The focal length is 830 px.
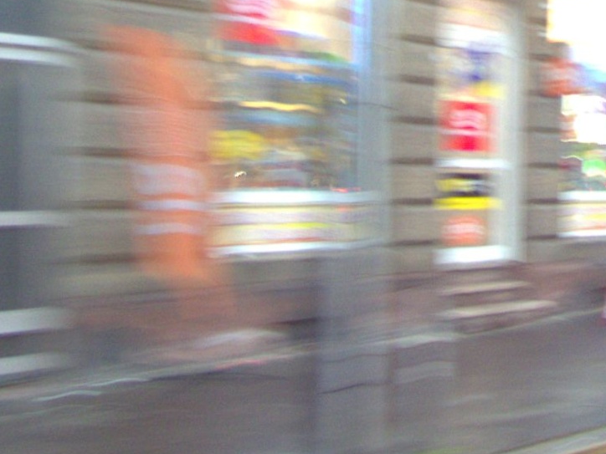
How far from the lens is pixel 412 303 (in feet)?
24.6

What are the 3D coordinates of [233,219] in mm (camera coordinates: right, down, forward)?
(-532, -62, 7031)

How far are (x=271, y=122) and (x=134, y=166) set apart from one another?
5.68m

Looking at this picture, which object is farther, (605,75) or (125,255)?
(605,75)

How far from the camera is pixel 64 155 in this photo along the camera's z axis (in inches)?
250

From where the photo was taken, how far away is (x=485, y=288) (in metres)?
8.01

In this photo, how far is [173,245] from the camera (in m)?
6.00

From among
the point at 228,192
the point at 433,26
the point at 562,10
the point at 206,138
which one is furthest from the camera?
the point at 562,10

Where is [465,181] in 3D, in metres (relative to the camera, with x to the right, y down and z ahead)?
(1.63, -0.43, 8.19)

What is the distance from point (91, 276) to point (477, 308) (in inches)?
131

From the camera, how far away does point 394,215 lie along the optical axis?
24.4 feet

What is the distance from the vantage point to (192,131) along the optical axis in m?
5.96

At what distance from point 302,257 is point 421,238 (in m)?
1.21

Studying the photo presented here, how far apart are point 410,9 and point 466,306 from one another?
106 inches

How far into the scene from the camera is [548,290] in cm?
826

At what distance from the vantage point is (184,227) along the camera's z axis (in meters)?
6.01

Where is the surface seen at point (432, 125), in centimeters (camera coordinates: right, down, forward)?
(117, -89, 750)

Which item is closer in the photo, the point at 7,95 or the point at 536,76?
the point at 7,95

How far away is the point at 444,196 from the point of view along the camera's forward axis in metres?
7.64

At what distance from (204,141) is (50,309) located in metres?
1.55

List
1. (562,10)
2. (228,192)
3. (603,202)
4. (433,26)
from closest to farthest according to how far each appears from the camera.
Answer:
(228,192), (433,26), (562,10), (603,202)

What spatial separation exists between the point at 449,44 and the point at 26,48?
3504 mm

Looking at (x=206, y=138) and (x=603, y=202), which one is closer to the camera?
(x=206, y=138)
